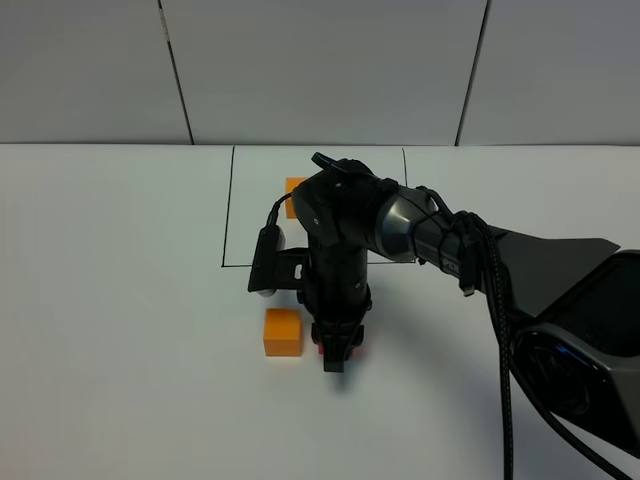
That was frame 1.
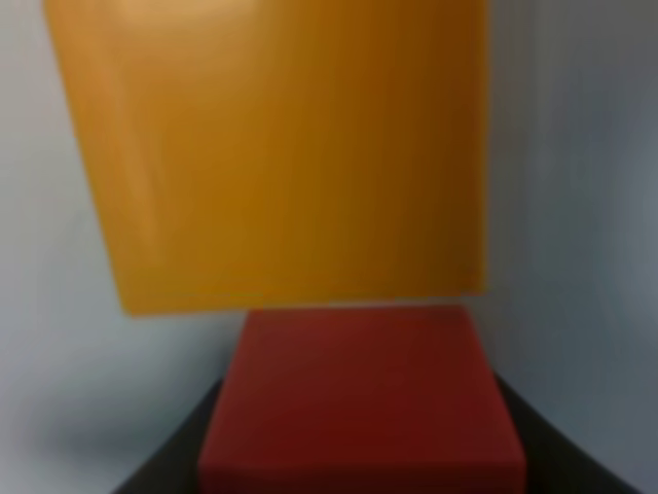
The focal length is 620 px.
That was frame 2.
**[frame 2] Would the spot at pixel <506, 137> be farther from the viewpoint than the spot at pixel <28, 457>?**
No

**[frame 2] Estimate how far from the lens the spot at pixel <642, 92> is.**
110 mm

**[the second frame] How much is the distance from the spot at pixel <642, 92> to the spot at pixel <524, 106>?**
20 mm

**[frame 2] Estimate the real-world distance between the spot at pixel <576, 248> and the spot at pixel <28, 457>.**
126 mm

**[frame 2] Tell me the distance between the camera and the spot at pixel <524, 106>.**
111 mm

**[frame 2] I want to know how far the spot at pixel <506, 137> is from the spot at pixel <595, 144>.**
17 mm

